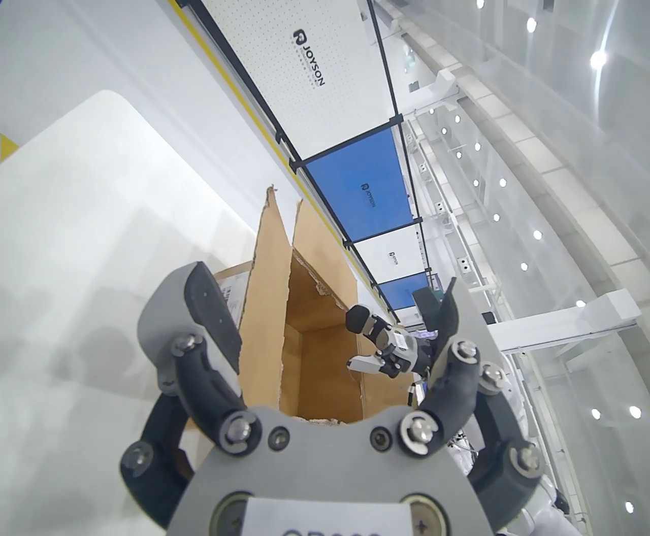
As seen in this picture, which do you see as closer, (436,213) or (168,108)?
(168,108)

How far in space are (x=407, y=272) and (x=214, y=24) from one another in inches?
151.38

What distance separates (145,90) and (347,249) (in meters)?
2.943

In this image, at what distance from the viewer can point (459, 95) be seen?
5.687 metres

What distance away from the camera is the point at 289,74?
1.868m

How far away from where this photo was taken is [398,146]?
2.429m

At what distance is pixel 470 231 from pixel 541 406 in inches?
168.84

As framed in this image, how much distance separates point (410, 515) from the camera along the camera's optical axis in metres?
0.044

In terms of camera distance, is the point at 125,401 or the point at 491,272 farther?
the point at 491,272

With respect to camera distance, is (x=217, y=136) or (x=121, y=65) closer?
(x=121, y=65)

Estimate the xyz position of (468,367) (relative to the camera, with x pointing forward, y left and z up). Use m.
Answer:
(0.076, -0.044, -0.032)

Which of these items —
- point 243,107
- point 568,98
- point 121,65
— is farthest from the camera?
point 568,98

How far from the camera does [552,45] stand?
3267 mm

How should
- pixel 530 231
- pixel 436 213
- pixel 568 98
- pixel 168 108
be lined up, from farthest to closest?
pixel 436 213 → pixel 530 231 → pixel 568 98 → pixel 168 108

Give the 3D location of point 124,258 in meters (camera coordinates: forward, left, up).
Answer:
(0.293, 0.260, 0.012)

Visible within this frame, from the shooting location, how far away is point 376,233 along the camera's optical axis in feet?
11.321

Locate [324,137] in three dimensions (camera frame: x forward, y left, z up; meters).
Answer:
(2.318, 0.071, 1.260)

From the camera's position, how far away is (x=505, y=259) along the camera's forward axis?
567.1 cm

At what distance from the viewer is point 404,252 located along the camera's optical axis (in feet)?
12.431

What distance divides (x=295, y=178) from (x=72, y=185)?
2467 millimetres

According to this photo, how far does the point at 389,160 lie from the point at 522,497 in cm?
281.2

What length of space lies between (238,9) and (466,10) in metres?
6.053

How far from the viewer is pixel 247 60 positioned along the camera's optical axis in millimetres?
1774
